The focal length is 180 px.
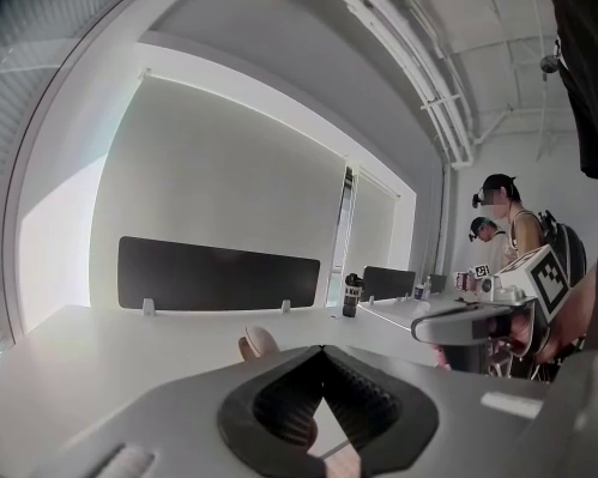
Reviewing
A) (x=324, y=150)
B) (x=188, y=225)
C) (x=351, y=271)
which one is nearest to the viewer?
(x=188, y=225)

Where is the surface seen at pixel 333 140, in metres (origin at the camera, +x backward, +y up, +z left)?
(-1.201, 0.701, -0.228)

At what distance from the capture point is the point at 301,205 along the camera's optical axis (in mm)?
1087

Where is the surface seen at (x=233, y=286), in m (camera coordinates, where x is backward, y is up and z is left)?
(-0.666, -0.178, 0.254)

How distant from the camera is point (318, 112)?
0.98 metres

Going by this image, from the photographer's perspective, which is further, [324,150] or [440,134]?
[440,134]

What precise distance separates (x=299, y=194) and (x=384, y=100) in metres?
1.63

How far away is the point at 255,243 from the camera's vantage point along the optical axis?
36.42 inches

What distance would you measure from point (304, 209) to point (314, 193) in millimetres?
134

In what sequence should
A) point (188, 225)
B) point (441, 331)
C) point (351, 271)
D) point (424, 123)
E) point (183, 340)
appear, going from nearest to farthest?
point (441, 331)
point (183, 340)
point (188, 225)
point (351, 271)
point (424, 123)

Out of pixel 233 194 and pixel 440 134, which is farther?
pixel 440 134

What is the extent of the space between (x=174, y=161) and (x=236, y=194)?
12.74 inches

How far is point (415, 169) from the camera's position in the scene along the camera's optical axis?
1.92 meters

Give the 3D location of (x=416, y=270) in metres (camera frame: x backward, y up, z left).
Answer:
(-1.719, -0.326, -1.293)

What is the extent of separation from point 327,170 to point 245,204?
0.63 metres

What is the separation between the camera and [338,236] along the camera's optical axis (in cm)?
134.7

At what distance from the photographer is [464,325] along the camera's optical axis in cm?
10.9

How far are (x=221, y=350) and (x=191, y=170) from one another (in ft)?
2.44

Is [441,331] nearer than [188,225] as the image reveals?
Yes

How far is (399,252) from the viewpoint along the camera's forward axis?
167.3 centimetres

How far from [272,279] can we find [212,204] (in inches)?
17.45

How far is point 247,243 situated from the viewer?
90.2 cm

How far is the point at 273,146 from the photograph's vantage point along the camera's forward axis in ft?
3.26
